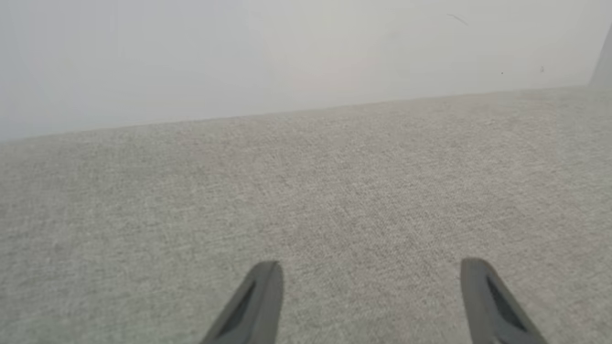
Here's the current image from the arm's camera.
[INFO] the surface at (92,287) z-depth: 14.3 cm
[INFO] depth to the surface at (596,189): 18.1 cm
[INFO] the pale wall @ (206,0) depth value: 39.3 cm
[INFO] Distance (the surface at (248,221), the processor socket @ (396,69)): no processor socket in this image
